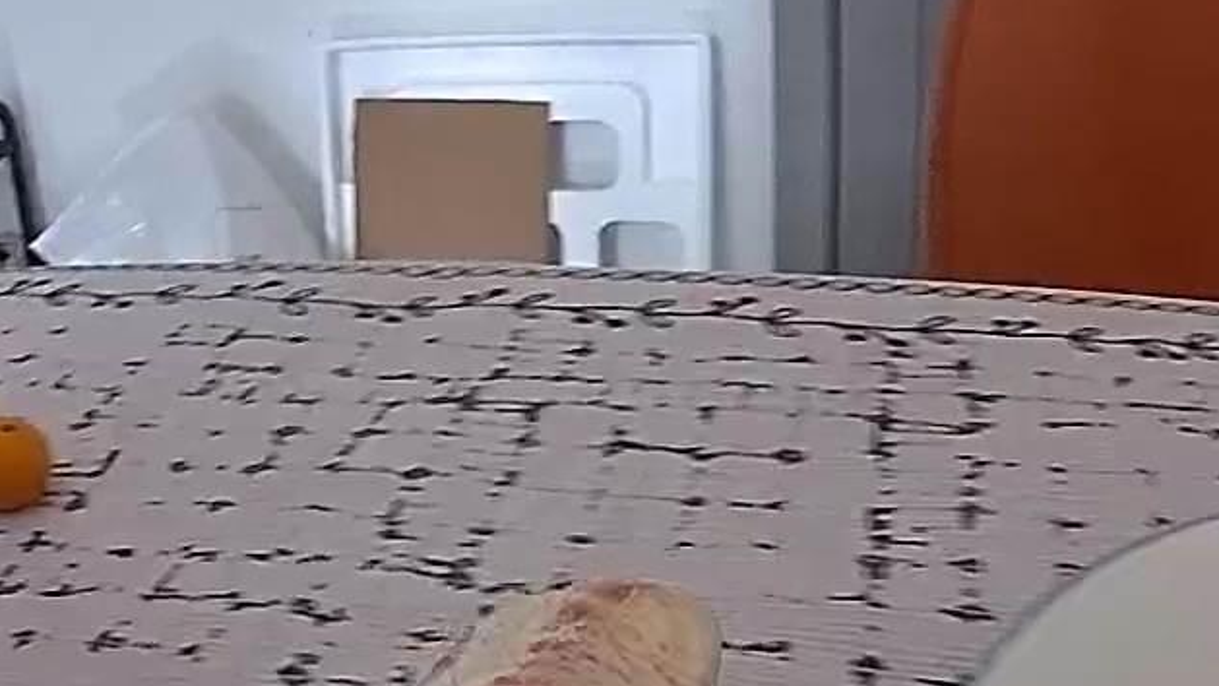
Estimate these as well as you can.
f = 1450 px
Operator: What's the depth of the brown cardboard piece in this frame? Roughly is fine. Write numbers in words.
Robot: one thousand seven hundred four millimetres
